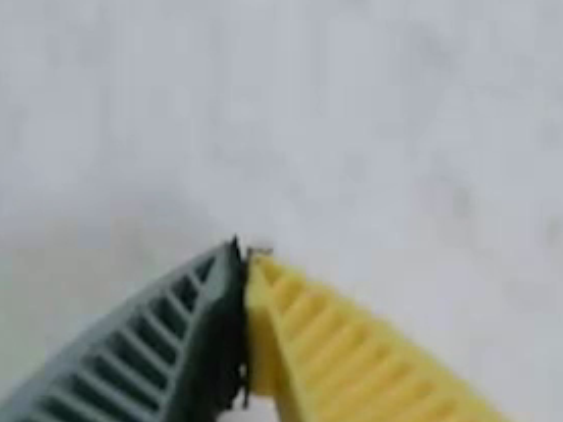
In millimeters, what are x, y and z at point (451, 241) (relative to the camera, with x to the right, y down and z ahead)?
(25, 4, 136)

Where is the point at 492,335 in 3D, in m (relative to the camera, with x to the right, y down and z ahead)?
(0.031, 0.018, 0.135)

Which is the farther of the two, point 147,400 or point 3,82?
point 3,82

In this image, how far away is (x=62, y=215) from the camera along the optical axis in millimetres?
140

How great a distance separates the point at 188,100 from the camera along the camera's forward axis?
0.462 ft

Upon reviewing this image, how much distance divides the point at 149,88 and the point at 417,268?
49 millimetres

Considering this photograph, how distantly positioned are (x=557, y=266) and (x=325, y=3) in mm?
53

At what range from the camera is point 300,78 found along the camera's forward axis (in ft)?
0.459

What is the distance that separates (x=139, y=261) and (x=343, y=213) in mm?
31

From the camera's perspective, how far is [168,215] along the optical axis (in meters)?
0.139

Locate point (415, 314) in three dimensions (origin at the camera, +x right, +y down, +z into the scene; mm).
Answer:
(20, 15, 136)

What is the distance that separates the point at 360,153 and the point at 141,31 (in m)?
0.039

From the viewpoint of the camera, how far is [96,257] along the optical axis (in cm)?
13.9

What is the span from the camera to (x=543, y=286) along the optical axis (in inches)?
5.31

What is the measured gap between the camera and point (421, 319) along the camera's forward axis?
136mm

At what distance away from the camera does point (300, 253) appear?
0.138 m

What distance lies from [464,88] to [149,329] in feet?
0.200

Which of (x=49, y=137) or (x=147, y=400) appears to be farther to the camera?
(x=49, y=137)

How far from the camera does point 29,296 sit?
0.458 feet

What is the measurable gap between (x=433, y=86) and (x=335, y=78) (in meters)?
0.015
